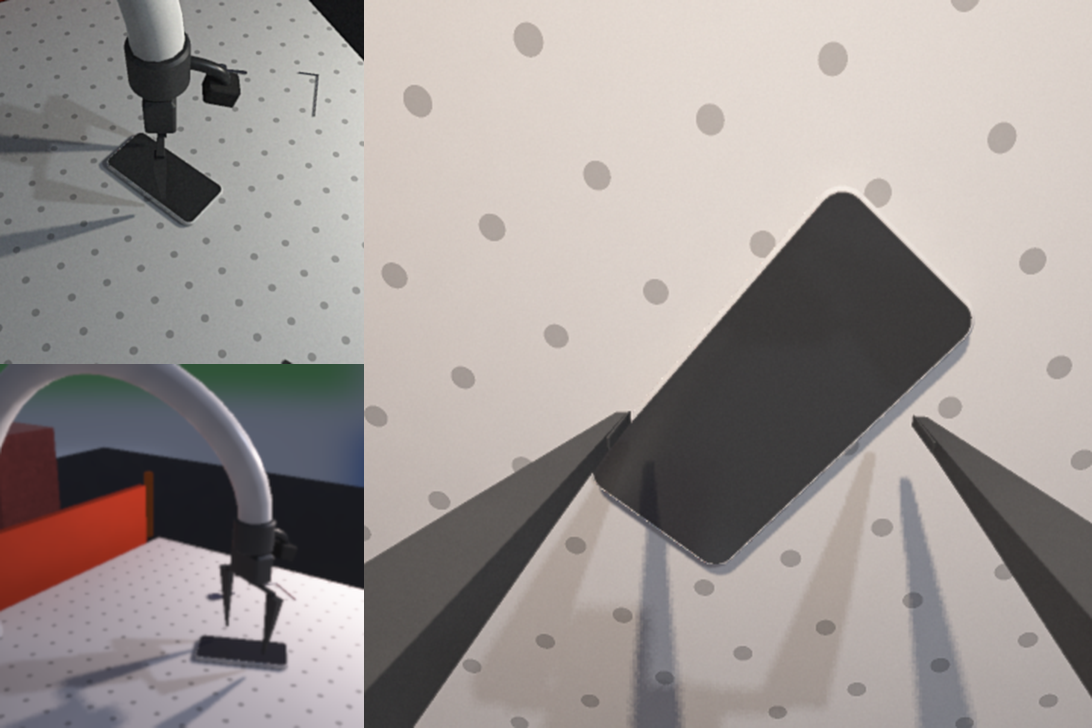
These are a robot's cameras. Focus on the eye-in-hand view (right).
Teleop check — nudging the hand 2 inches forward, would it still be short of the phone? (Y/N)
N
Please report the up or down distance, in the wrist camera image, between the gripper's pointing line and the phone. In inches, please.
0.3 inches up.
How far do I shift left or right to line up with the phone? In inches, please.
It's 0.2 inches to the right.
